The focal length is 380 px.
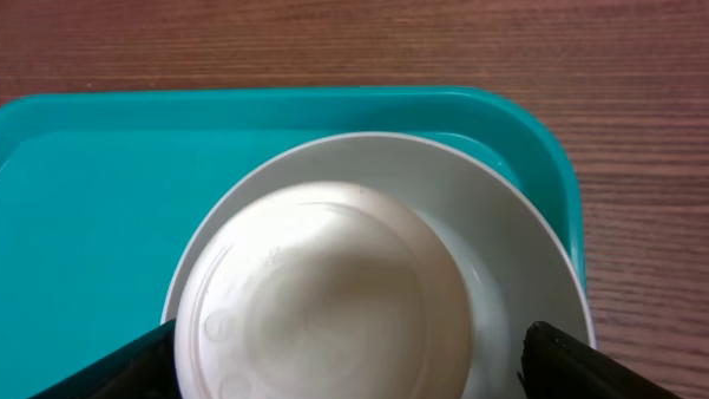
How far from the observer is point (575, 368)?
0.072 m

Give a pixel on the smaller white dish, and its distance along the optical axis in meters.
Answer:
(325, 303), 0.077 meters

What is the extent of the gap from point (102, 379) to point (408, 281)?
56 millimetres

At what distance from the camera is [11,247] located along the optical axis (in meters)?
0.193

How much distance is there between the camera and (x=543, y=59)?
0.558 feet

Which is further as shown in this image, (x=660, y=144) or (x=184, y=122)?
(x=184, y=122)

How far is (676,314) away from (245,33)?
0.752ft

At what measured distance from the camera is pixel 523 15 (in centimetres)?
17.9

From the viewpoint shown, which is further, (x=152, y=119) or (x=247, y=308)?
(x=152, y=119)

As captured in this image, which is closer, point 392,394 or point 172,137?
point 392,394

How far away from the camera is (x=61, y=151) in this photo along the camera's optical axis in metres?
0.205

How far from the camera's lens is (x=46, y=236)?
7.50 inches

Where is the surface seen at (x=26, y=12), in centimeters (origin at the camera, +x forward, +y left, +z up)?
(25.0, 21.4, 12.2)

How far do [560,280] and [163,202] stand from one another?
0.557 feet

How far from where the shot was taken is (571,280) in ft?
0.327

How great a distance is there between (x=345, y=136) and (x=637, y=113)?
125mm

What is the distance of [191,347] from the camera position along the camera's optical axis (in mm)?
72

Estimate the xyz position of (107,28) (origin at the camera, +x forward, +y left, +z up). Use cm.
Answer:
(23.1, 14.9, 10.3)

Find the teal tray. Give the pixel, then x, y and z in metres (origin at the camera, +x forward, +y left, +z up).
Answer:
(89,193), at (0.194, 0.135, 0.003)
